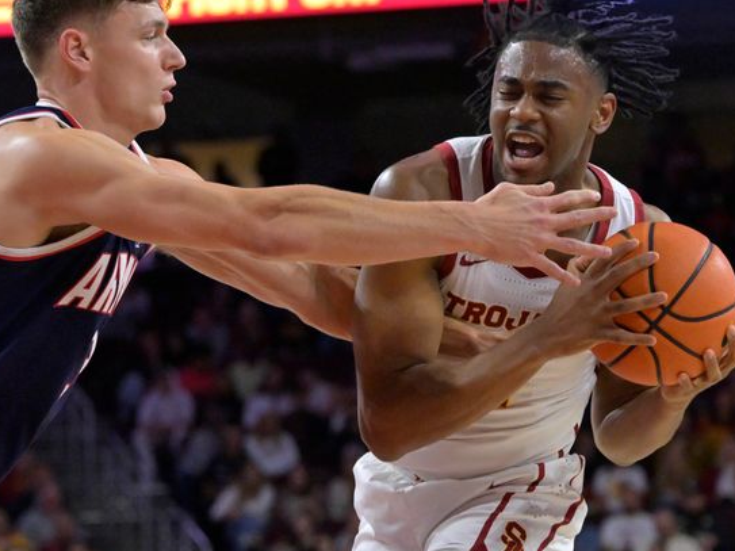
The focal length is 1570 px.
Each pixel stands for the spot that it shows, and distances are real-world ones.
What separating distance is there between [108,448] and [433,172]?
10532mm

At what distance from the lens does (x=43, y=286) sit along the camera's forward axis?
3523mm

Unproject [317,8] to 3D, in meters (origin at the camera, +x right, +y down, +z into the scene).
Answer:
(-0.43, -2.28, 13.41)

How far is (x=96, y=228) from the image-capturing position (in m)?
3.53

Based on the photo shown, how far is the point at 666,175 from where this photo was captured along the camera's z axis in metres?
16.5

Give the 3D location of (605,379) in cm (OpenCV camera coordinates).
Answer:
(72, 31, 474)

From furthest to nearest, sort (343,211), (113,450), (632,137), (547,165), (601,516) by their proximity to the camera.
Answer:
(632,137) → (113,450) → (601,516) → (547,165) → (343,211)

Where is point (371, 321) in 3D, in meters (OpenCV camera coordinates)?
(0.01, 0.12, 4.20)

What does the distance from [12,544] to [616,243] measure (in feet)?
28.4

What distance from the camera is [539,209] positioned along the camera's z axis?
346cm

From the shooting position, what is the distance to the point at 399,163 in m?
4.47

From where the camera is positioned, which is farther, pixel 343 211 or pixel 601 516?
pixel 601 516

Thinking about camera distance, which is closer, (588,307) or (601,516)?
(588,307)

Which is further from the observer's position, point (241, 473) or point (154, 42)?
point (241, 473)

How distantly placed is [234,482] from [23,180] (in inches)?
410

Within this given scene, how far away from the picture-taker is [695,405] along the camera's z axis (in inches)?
535

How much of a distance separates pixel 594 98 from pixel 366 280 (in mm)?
841

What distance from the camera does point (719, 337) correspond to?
13.1ft

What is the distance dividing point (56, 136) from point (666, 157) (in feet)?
45.5

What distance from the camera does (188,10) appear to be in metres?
13.5

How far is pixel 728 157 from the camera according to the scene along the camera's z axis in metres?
19.0

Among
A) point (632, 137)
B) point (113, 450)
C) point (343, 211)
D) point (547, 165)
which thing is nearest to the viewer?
point (343, 211)

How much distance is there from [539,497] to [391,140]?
14.8m
